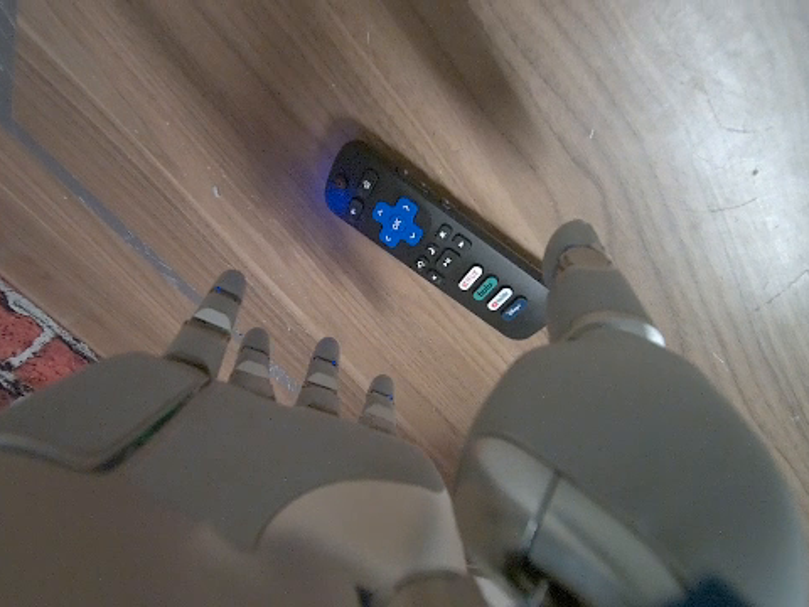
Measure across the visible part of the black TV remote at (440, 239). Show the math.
Actual span ≈ 3.7 cm
Edges: (417, 271), (460, 213)
Span in pixels = √((460 - 417)² + (271 - 213)²) = 72 px
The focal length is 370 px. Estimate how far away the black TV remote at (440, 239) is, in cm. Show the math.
Distance from the camera = focal length · actual span / span in pixels = 370 · 3.7 / 72 = 19.0 cm
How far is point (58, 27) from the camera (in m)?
0.219
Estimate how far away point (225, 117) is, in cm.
21.6
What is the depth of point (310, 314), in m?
0.294
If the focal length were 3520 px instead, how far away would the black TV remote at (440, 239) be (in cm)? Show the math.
Distance from the camera = focal length · actual span / span in pixels = 3520 · 3.7 / 72 = 180.9 cm
